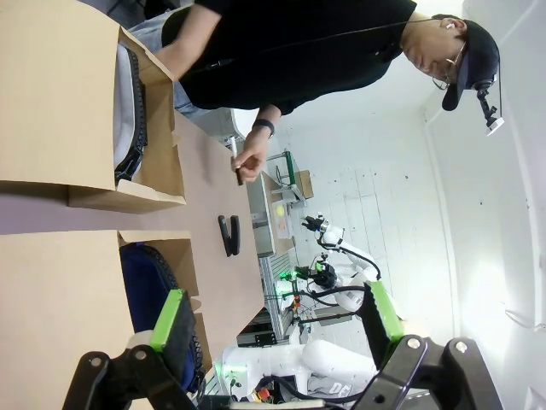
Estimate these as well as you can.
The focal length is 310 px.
pixel (371, 21) z distance from camera	0.573 m
deeper of pixel (69, 26) and pixel (409, 24)	pixel (409, 24)
true distance pixel (351, 25) to pixel (371, 21)	0.047 m
depth at pixel (522, 128)	1.574 m
pixel (473, 154) camera distance	2.321 m
shallower of pixel (351, 25) and pixel (439, 303)	pixel (351, 25)
